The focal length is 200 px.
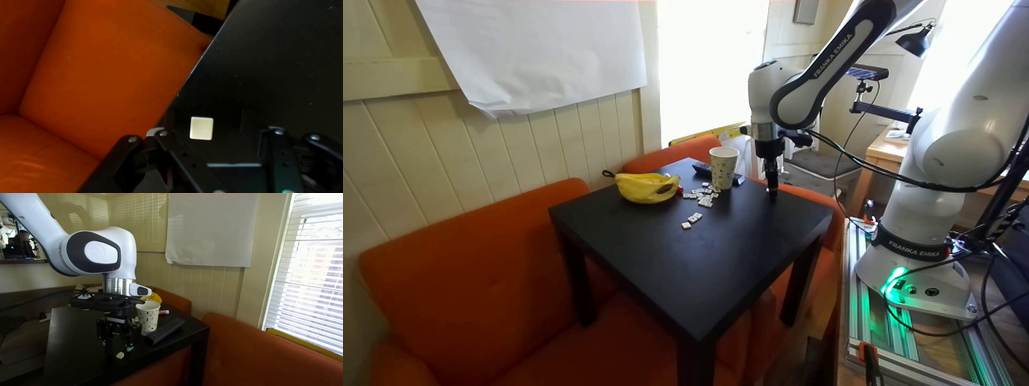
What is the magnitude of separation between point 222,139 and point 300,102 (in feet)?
0.23

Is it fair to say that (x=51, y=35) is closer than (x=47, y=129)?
Yes

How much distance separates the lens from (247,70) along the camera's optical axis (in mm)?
165

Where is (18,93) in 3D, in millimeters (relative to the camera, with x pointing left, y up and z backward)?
(498, 14, -636)

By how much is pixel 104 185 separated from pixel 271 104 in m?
0.14

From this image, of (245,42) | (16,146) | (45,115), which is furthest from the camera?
(45,115)

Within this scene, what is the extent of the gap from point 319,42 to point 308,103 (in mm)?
50

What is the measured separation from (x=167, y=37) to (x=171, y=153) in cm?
53.0

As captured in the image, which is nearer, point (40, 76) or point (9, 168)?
point (9, 168)

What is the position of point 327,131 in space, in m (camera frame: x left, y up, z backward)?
(-0.131, -0.029, -0.167)

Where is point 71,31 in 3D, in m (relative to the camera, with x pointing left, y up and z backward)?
(0.311, 0.205, -0.602)

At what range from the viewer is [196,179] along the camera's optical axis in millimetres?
76

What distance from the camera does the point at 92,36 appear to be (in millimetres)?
599

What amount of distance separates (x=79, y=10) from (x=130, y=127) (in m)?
0.39

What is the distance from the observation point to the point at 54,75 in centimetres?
63.1

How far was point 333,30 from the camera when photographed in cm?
15.5

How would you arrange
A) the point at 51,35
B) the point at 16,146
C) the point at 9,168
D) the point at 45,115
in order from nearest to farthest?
the point at 9,168, the point at 16,146, the point at 51,35, the point at 45,115

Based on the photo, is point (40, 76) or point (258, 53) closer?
point (258, 53)

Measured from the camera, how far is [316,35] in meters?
0.16

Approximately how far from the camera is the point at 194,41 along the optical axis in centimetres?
59.0

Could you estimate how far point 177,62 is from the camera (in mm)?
592

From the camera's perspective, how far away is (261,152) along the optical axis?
0.429ft

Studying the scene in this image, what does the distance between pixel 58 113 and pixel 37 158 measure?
152mm
